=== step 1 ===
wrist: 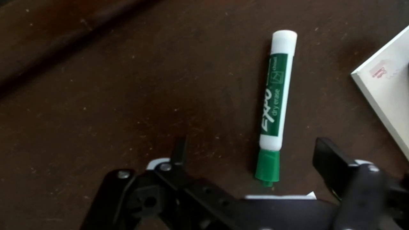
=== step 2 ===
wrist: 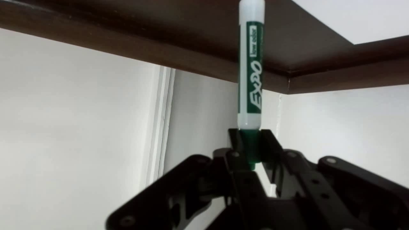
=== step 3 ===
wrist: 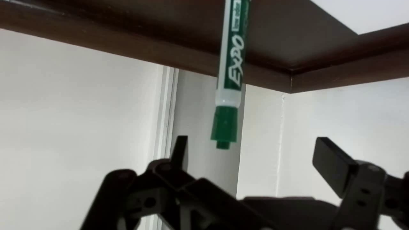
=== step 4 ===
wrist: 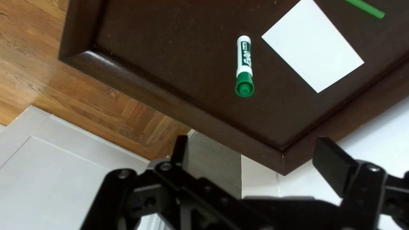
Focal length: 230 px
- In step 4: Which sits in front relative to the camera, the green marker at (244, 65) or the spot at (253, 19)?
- The green marker at (244, 65)
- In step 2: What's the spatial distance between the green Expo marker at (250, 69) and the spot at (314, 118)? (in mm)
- ~299 mm
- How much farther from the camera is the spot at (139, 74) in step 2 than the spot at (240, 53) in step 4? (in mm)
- 1049 mm
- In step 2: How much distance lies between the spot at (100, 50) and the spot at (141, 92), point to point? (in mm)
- ~1073 mm
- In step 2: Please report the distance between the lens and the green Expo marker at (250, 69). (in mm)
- ~160 mm
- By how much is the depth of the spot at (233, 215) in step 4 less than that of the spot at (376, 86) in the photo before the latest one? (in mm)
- 245 mm
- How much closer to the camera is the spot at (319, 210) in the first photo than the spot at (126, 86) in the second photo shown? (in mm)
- 1188 mm
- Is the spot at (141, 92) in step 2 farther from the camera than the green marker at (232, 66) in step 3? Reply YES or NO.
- YES
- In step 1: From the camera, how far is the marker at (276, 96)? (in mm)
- ~179 mm
